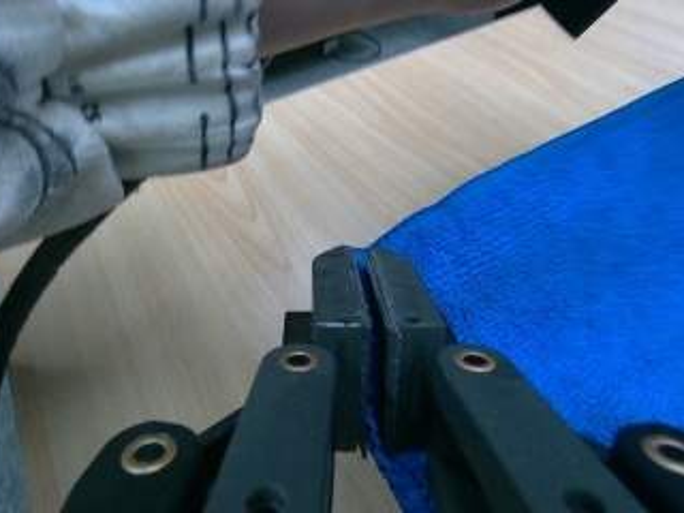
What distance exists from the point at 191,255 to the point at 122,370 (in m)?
0.065

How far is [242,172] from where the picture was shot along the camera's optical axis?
27.2cm

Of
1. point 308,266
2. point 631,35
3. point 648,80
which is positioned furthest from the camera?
point 631,35

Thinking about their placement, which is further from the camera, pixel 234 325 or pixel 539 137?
pixel 539 137

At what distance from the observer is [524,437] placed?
55 mm

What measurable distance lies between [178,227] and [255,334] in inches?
3.24

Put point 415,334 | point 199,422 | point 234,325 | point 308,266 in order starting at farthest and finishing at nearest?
point 308,266 > point 234,325 > point 199,422 > point 415,334

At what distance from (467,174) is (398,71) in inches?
4.78

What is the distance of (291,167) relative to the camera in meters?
0.273

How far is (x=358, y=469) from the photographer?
16.4 centimetres

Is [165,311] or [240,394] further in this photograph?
[165,311]

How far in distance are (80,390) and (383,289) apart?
156 millimetres

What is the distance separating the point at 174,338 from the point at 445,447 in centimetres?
15.7

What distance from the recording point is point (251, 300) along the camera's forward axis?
211 mm

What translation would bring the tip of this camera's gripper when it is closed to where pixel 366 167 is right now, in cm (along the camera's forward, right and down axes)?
(15.9, 1.1, -5.8)

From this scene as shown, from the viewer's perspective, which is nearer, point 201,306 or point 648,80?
point 201,306

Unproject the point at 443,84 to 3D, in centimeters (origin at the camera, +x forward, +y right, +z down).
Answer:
(32.8, 7.1, -12.1)

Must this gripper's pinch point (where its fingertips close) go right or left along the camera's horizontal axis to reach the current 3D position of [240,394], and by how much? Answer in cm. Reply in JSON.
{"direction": "left", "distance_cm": 4.3}

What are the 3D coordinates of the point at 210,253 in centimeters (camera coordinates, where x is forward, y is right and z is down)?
(23.1, -6.6, -0.2)

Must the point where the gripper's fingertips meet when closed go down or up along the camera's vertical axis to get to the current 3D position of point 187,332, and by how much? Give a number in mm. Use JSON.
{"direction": "down", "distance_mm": 27}

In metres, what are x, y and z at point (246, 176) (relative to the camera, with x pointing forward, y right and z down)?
(0.269, -0.056, -0.047)

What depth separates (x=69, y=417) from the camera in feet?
0.578

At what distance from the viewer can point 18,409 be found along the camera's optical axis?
17.8 cm

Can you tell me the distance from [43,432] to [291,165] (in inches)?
7.11

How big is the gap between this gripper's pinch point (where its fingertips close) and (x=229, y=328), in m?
0.106

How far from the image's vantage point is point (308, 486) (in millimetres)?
47

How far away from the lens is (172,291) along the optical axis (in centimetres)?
21.5
